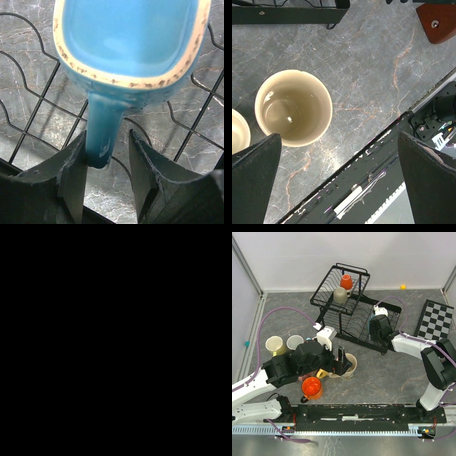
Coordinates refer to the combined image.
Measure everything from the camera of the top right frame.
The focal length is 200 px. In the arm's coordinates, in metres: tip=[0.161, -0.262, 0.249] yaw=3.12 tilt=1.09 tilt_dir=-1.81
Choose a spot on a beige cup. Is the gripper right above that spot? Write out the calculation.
Beige cup: at (292, 107)
Spot straight below the gripper: (307, 141)
Error right in the picture ~ 0.002 m
Error up in the picture ~ 0.065 m
Picture right, in the arm's axes = (cos(yaw), sin(yaw)) = (cos(3.12), sin(3.12)) = (-1.000, 0.022)
Picture up, in the arm's axes = (-sin(yaw), cos(yaw)) = (-0.022, -1.000)
Move = error right * picture right + error up * picture up = 0.002 * (-1.000, 0.022) + 0.065 * (-0.022, -1.000) = (-0.003, -0.065) m
Goal = tip + move = (0.161, -0.262) + (-0.003, -0.065) = (0.158, -0.327) m
Length of the move = sqrt((-0.003)**2 + (-0.065)**2) = 0.065 m
Lined up (within 0.02 m)? 0.065 >= 0.02, so no
